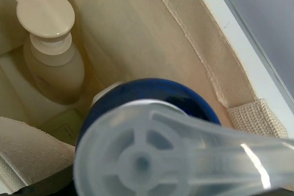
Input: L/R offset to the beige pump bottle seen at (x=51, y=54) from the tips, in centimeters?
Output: 11.1 cm to the left.
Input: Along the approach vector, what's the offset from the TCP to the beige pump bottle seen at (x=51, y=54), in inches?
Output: 4.7 in.
